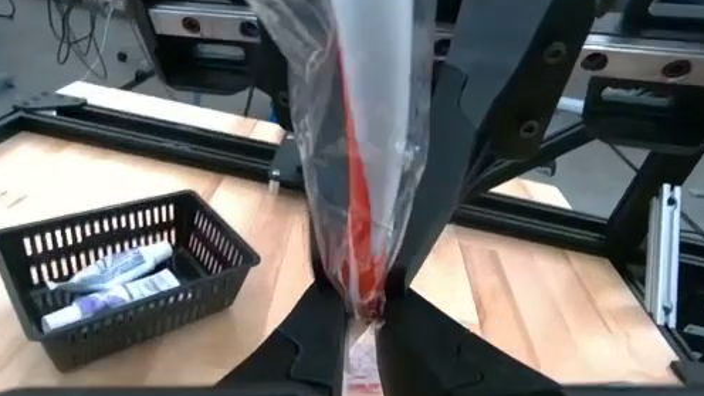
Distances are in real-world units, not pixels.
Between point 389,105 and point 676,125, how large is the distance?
4.42 inches

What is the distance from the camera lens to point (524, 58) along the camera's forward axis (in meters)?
0.117

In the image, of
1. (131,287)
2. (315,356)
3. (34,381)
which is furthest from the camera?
(131,287)

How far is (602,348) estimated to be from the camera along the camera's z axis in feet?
1.412

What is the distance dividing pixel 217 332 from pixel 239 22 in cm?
25.7

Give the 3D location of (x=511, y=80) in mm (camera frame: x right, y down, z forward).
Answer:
(40, -29, 119)

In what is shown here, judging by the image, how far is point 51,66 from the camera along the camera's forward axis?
2847mm

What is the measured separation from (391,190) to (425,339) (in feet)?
0.099

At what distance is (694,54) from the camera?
0.426ft

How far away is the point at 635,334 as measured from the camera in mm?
462

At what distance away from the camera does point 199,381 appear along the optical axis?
29.8cm

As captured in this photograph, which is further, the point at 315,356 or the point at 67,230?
the point at 67,230

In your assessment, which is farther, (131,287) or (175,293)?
(131,287)

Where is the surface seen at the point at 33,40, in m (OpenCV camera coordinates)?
(-2.295, -1.137, 3.171)

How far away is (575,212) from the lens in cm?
61.8

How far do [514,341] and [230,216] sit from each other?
297mm

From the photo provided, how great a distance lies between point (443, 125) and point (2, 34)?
13.438 ft

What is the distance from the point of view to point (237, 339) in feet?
1.101

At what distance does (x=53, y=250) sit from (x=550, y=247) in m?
0.526

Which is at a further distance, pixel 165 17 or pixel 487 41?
pixel 165 17

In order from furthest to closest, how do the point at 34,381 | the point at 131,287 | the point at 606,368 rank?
the point at 606,368
the point at 131,287
the point at 34,381

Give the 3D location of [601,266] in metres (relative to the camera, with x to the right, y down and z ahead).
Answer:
(0.294, 0.082, 0.562)

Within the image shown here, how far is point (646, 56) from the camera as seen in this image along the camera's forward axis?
13.1 cm
